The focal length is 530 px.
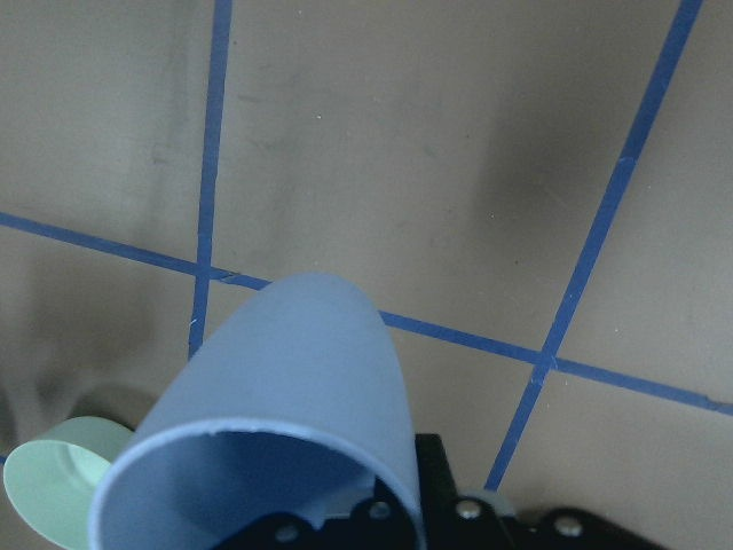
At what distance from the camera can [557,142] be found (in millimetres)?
297

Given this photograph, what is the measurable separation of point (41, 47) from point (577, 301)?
0.362m

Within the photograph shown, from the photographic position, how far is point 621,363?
344 millimetres

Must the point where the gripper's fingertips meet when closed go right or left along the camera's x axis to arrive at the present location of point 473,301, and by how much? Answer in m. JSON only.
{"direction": "right", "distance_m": 0.055}

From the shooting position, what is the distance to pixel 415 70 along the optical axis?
29.3 cm

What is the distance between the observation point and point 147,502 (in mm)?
141

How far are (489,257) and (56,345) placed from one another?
0.332m

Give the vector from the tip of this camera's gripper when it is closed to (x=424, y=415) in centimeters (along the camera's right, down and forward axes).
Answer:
(2.8, 4.3, 22.3)

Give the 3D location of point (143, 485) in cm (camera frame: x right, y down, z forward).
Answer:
(-6.0, 5.6, 14.1)

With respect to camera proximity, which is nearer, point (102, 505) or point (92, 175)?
point (102, 505)

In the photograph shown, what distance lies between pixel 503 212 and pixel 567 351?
104mm

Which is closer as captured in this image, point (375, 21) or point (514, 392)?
point (375, 21)

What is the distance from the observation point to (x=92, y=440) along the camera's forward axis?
0.397 meters

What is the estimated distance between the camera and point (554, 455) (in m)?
0.379

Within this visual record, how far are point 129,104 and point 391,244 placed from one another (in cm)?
18.2

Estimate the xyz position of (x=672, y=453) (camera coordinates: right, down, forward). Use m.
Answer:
(0.208, 0.122, 0.364)

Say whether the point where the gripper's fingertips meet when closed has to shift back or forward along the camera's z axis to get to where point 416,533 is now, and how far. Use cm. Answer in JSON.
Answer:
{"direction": "back", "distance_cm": 4.7}

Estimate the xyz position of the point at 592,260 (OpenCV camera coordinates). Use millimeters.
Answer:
(134, -9, 320)

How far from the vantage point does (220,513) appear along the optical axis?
0.164m

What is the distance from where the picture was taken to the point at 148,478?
0.142 metres

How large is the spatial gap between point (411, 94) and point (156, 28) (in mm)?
152

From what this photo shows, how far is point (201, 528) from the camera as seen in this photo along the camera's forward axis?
0.511 feet

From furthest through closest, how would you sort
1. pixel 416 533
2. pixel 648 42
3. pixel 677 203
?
1. pixel 677 203
2. pixel 648 42
3. pixel 416 533

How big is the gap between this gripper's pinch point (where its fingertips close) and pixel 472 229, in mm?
191

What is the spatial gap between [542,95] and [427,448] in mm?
218

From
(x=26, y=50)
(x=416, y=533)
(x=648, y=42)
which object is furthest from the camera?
(x=26, y=50)
